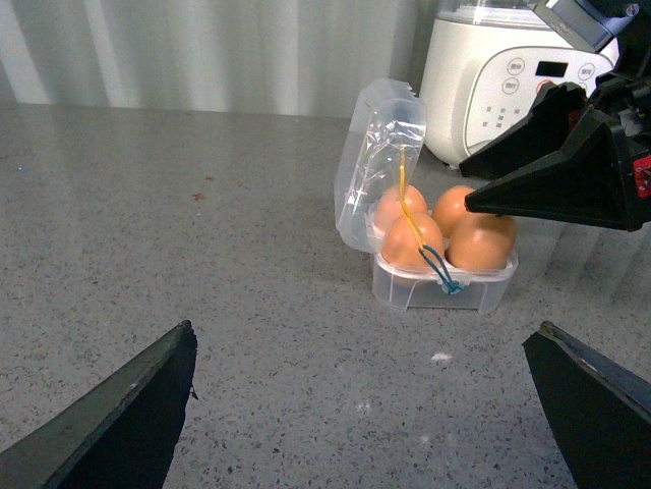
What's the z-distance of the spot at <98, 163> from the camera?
The camera is 49.8 cm from the spot at <98, 163>.

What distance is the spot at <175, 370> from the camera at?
It's about 8.8 cm away.

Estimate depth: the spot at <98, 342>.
Roughly 24.6 cm from the viewpoint.

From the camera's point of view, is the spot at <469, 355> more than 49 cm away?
No

